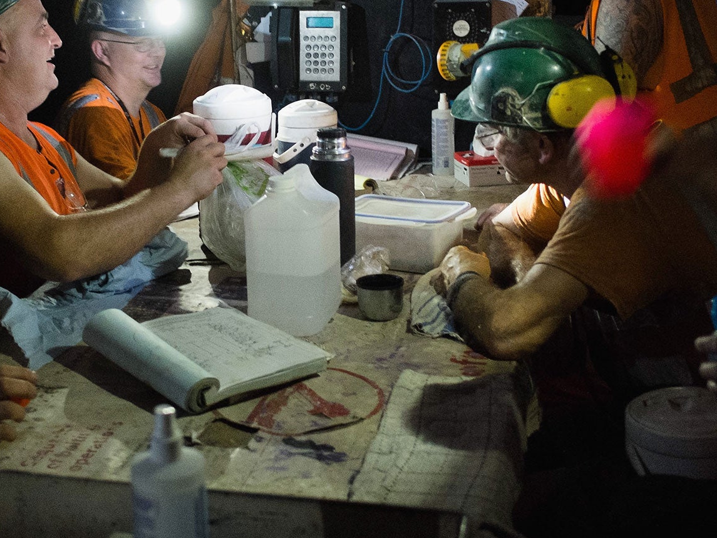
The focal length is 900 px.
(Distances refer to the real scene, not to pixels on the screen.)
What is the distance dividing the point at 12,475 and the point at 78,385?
2.51ft

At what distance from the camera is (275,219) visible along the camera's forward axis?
234 centimetres

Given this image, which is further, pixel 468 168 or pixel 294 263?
pixel 468 168

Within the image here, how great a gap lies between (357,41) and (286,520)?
411cm

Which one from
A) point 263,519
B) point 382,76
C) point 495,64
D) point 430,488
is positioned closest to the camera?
point 263,519

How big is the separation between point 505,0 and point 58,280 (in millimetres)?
3100

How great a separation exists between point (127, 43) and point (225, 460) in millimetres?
3107

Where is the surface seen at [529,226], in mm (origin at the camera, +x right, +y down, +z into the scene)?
(573, -147, 3061)

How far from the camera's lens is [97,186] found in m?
3.44

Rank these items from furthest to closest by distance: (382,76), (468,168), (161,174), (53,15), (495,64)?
(53,15)
(382,76)
(468,168)
(161,174)
(495,64)

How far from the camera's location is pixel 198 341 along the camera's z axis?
216 centimetres

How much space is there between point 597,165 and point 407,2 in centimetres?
284

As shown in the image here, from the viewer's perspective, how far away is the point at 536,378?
2915mm

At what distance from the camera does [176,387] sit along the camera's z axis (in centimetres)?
191

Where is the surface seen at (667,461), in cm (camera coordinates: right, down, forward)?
(69, 43, 211)

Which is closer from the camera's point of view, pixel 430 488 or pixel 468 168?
pixel 430 488

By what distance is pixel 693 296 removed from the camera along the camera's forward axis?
8.06 feet

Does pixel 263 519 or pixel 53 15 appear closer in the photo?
pixel 263 519

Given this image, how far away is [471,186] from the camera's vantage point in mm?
4161

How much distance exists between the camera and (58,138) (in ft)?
10.8

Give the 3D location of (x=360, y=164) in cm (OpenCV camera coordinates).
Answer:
(1, -53, 450)

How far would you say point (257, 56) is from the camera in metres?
5.09

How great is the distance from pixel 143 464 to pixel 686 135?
177 cm
